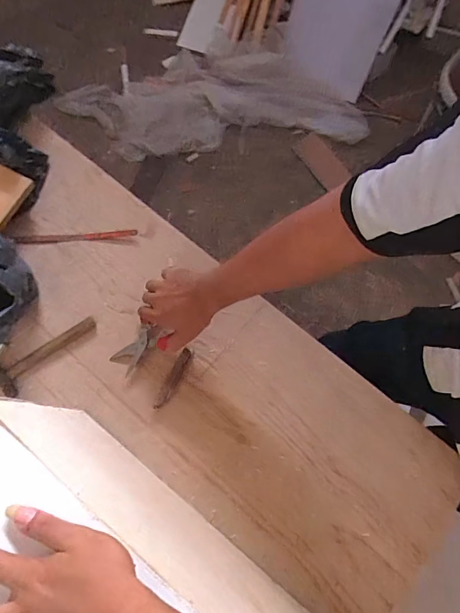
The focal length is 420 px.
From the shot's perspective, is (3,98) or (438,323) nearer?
(438,323)

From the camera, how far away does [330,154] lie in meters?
1.656

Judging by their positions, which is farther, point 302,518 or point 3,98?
point 3,98

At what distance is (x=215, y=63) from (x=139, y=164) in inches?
19.60

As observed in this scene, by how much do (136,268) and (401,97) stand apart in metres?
1.572

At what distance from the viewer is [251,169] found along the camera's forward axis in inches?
67.04

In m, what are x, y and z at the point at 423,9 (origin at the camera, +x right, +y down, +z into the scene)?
(0.679, -1.044, 1.478)

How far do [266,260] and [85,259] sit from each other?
1.267 ft

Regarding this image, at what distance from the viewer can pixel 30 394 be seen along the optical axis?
0.702 m

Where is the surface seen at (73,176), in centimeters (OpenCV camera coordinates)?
(-30.5, -25.3, 82.1)

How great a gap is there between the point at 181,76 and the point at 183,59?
6.43 inches

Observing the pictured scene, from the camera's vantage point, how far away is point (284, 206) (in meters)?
1.720

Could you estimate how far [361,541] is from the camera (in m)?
0.623

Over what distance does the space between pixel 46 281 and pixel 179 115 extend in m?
1.231

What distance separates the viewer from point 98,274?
30.08 inches

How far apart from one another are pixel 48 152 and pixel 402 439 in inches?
32.43

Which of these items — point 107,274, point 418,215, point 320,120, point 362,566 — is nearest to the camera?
point 418,215

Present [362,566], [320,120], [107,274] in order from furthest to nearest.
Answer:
[320,120] → [107,274] → [362,566]

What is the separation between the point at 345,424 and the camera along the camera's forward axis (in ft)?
2.212

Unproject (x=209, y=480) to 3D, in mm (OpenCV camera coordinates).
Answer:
(-32, 274, 661)

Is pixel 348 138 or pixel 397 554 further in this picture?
pixel 348 138

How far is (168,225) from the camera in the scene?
2.557 feet

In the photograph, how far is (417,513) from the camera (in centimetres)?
62.6
